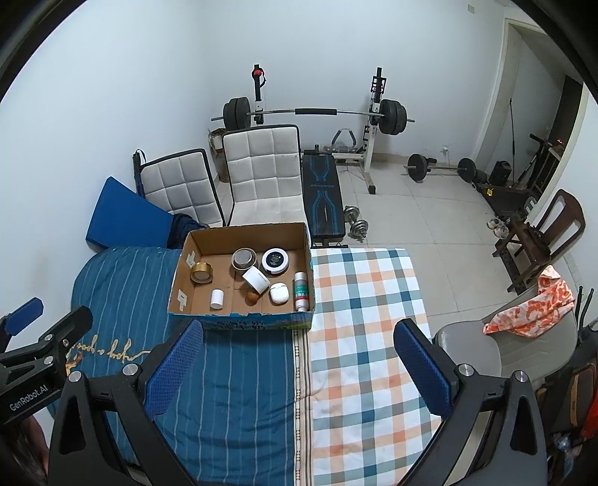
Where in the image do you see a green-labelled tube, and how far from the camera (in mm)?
[301, 292], 481 mm

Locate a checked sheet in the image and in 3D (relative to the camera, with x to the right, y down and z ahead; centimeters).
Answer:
(366,299), at (13.7, 11.1, 48.6)

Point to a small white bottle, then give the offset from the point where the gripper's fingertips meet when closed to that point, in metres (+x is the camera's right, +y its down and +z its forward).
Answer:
[217,298], offset (-0.188, 0.071, 0.336)

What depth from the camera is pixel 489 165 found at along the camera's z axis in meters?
1.807

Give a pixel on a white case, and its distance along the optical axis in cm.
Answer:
[279, 292], 48.1 cm

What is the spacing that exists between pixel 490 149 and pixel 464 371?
2.697m

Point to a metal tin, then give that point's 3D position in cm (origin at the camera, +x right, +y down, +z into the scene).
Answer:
(244, 259), at (-13.7, 2.4, 51.6)

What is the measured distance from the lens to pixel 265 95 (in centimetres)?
145.7

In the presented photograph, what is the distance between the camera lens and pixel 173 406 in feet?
1.043

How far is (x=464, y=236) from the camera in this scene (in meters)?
1.505

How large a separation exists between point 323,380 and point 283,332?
123mm

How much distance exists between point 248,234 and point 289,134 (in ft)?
1.948

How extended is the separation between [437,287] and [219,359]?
50.91 inches

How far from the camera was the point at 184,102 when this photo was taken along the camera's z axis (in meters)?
1.060

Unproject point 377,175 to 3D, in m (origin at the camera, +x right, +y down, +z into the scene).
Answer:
(0.642, -0.641, 1.897)

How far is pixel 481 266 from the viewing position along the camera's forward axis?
132.9 cm

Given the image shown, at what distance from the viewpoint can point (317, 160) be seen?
1697 millimetres

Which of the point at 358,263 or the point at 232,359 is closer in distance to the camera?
the point at 232,359

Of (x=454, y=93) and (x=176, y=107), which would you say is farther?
(x=454, y=93)

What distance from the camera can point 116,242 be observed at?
594 millimetres

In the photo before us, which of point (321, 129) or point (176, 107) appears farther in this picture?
point (321, 129)

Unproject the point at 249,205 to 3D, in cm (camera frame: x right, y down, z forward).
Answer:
(-26.9, -21.1, 109.4)

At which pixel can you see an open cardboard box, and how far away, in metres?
(179, 277), 0.432 metres
